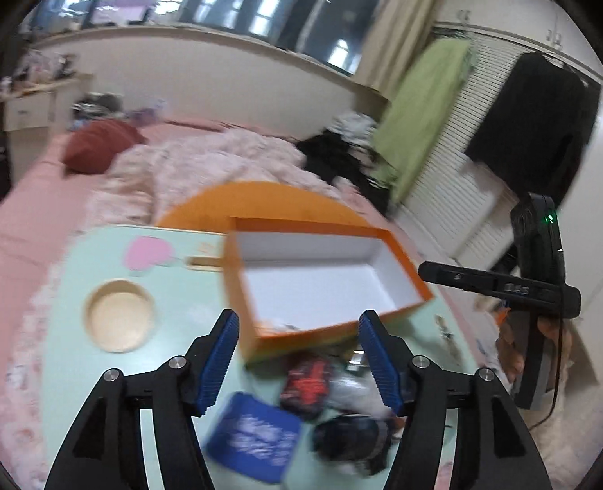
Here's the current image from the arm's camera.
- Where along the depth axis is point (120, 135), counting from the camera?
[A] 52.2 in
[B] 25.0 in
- B
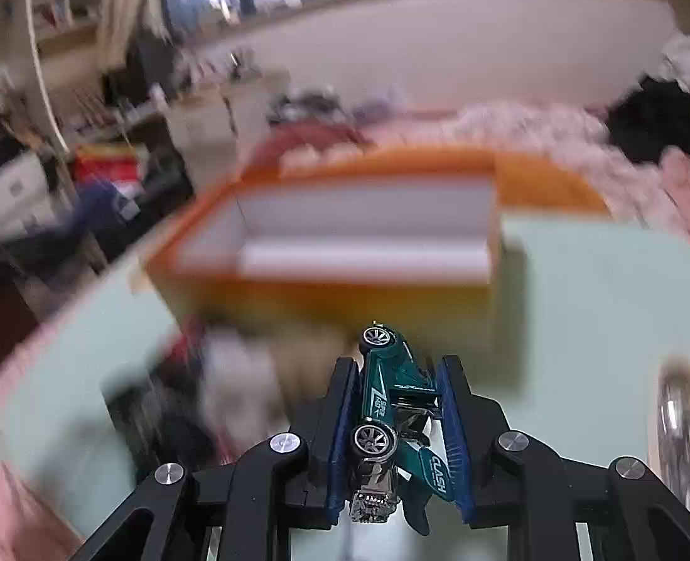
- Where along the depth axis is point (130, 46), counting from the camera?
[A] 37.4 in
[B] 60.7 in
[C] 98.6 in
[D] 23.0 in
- B
